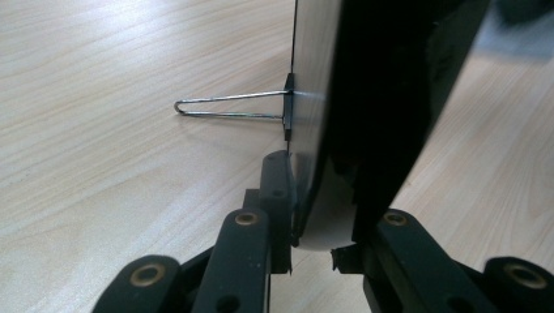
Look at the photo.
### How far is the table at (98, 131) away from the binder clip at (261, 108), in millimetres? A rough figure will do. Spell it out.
one hundred two millimetres

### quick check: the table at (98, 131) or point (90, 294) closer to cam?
point (90, 294)

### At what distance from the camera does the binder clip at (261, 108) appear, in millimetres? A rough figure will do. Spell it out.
two hundred millimetres

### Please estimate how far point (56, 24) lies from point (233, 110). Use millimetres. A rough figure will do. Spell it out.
one hundred thirty-nine millimetres

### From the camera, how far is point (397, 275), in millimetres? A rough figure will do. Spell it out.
fifty-eight millimetres

